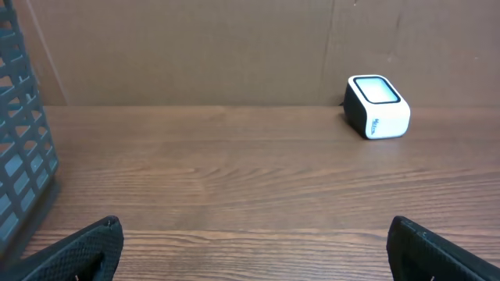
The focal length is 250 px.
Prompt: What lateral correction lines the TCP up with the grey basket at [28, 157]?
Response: 9.9 inches left, approximately.

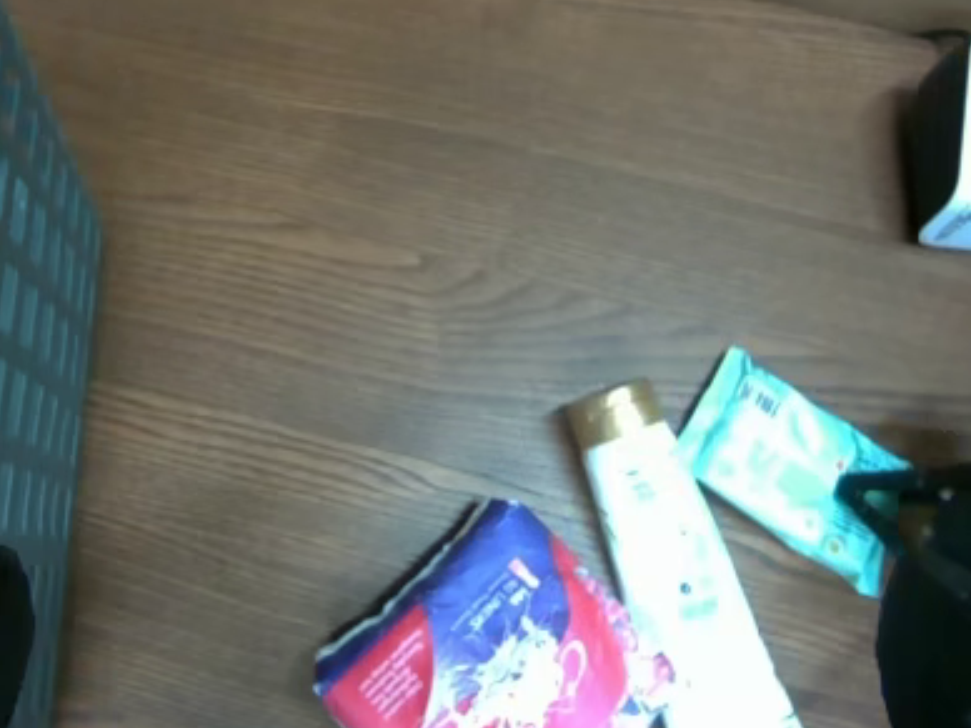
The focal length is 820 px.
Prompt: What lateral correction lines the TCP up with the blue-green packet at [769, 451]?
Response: 7.3 inches right, approximately.

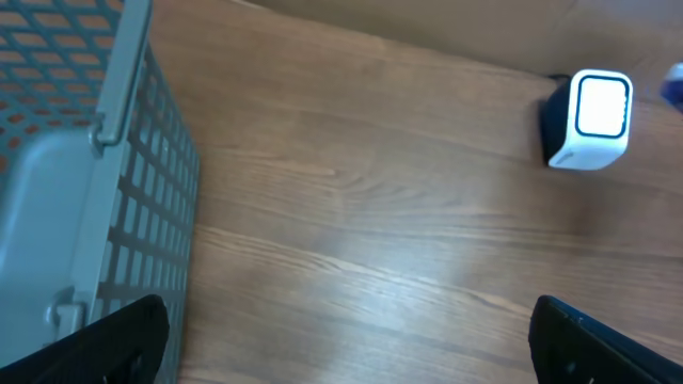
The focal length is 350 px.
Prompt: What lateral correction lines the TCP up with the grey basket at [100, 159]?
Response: 5.8 inches left, approximately.

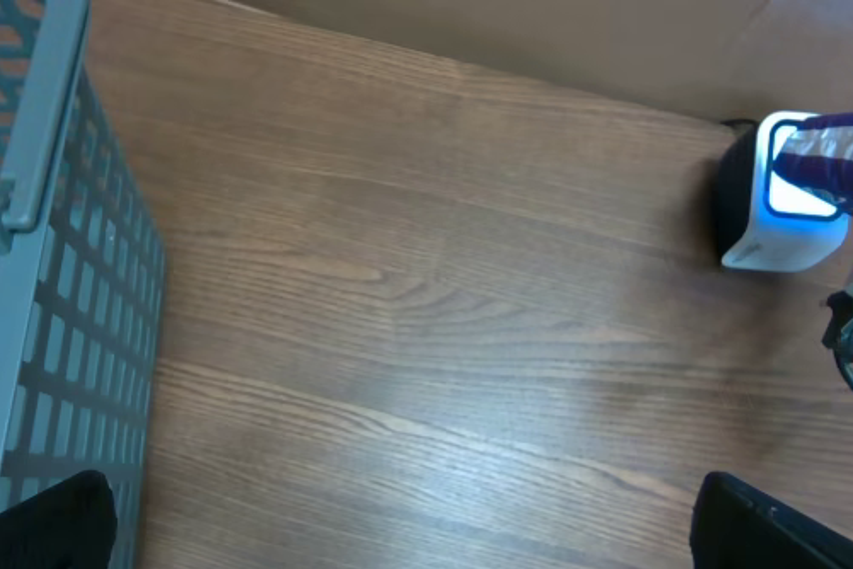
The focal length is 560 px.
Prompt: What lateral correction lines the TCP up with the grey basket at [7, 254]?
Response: 5.8 inches left, approximately.

